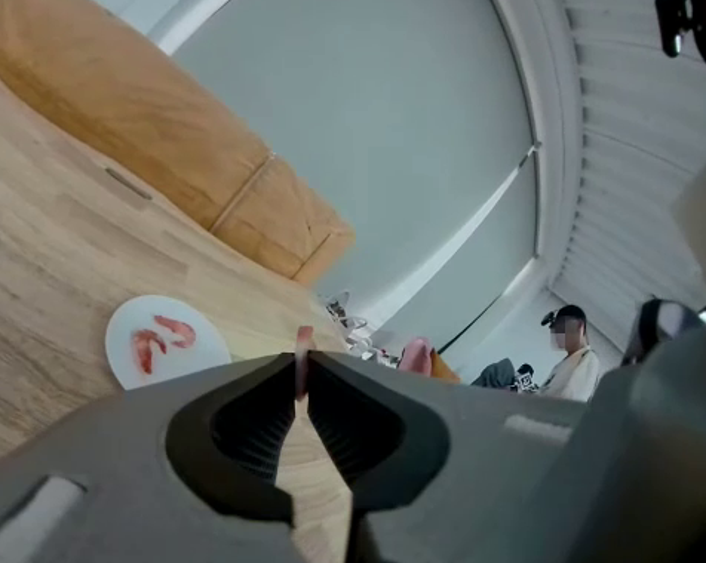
Which one's nearer, the point at 177,252 or the point at 462,408? -> point at 462,408
Need depth of the point at 125,301 from the camera. Answer in centimeters. A rough figure will do. Just the number. -> 18
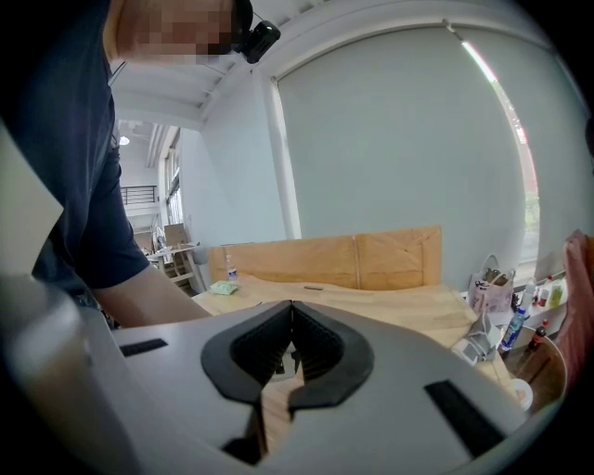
Which one's nearer, the point at 198,283 or the point at 292,122? -> point at 292,122
Need depth of the point at 255,283 from the camera. Answer in centimeters. A rough figure will do. Just the number. -> 95
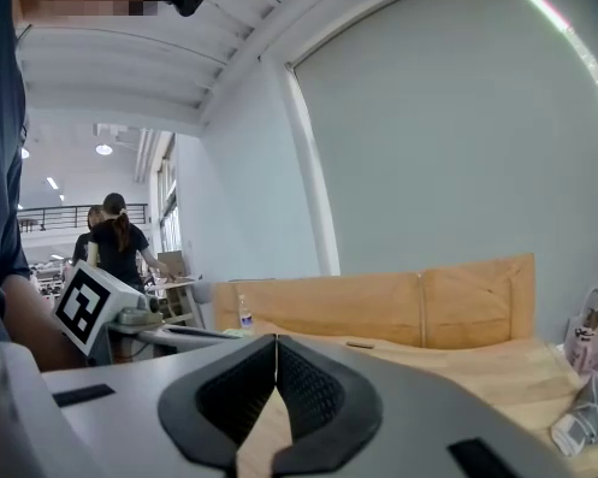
Which one's nearer, the point at 218,382 or the point at 143,184? -> point at 218,382
Need depth of the point at 337,287 from the camera. Answer in centimeters. A rough figure will do. Just the number. -> 80
